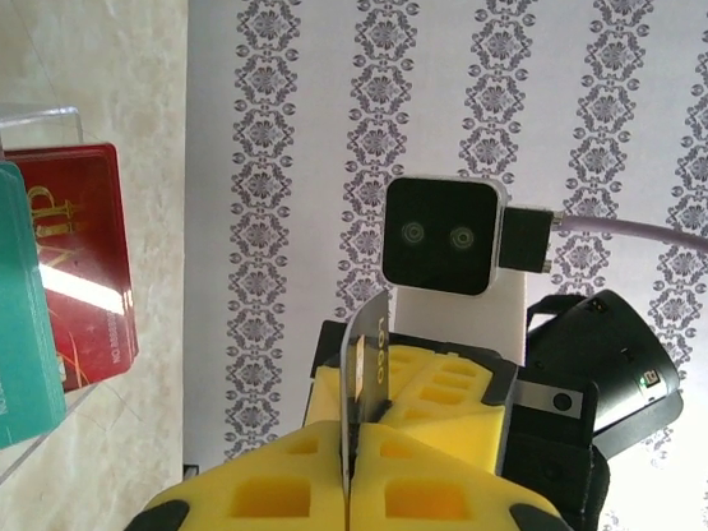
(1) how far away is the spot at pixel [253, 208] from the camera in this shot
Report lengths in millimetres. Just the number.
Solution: 602
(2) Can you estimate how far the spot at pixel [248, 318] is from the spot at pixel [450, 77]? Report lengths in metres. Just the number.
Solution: 0.379
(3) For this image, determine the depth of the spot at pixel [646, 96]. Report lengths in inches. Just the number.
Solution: 23.5
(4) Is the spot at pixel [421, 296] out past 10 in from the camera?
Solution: No.
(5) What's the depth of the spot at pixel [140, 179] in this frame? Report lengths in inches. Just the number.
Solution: 15.4
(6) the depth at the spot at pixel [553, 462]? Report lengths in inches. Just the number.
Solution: 6.5
